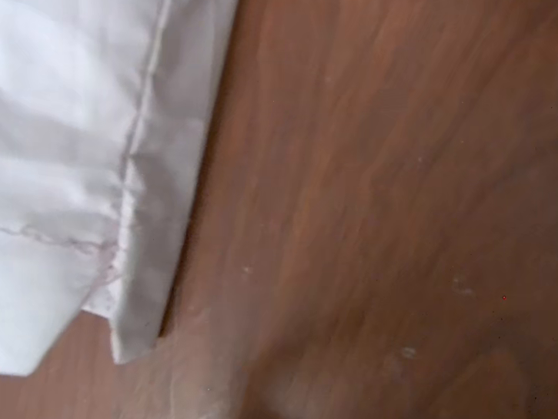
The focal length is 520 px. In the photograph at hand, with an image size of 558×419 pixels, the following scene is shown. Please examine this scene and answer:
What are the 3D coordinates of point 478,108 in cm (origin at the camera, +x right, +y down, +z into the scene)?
(3.8, -1.8, 9.6)

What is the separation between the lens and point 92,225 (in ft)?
0.305

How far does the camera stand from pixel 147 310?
10.8 centimetres

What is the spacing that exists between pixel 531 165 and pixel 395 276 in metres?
0.032

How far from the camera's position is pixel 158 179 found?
0.099 meters

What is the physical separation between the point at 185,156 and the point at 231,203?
0.014 metres

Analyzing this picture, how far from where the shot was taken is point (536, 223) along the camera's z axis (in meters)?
0.093

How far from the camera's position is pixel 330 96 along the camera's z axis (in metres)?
0.104

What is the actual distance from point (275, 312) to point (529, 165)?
57 mm

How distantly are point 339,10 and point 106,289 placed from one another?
0.226ft

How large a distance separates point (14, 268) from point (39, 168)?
0.017 meters

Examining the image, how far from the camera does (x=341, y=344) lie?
0.343 feet

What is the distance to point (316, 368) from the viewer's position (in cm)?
10.6

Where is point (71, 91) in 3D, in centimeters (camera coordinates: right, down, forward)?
(-3.4, -1.8, 8.9)

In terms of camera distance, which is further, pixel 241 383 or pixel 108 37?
pixel 241 383

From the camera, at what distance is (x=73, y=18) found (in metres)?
0.087

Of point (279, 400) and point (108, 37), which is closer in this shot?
point (108, 37)

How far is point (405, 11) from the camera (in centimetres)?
9.9

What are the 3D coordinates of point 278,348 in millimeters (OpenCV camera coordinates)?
(0, 27, 109)
